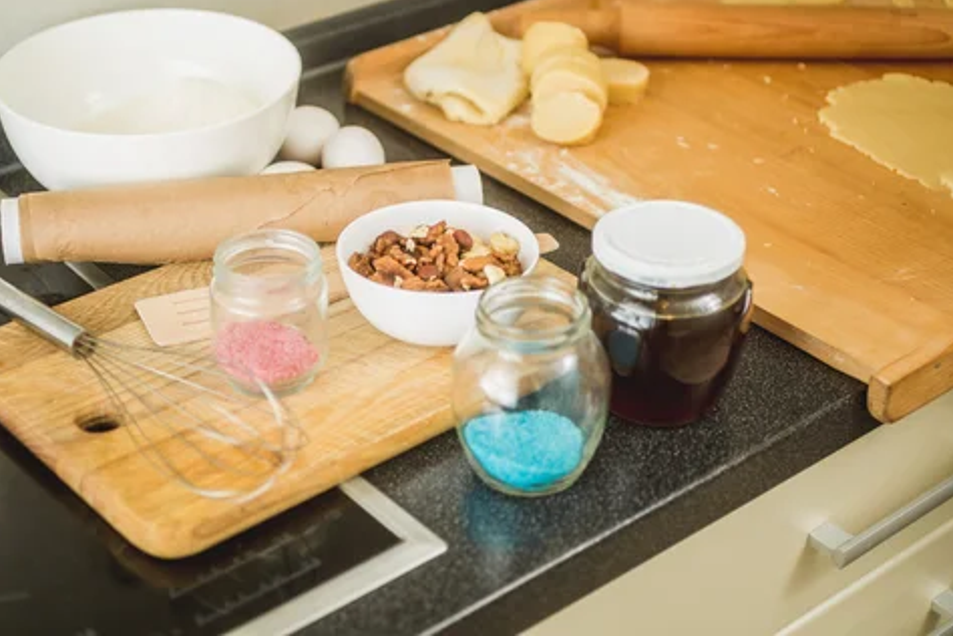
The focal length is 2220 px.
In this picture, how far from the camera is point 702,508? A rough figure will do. I'd say 1.3 meters.
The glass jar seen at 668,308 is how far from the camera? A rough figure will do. That's 1.3 meters.
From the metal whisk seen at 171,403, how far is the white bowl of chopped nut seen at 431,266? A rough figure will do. I'd say 0.2 meters.
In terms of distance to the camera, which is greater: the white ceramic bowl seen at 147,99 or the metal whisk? The white ceramic bowl.
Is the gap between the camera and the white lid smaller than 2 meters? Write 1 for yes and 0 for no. 1
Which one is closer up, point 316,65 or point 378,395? Point 378,395, it seems.
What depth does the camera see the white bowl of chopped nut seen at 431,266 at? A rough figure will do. Close to 1.4 meters.
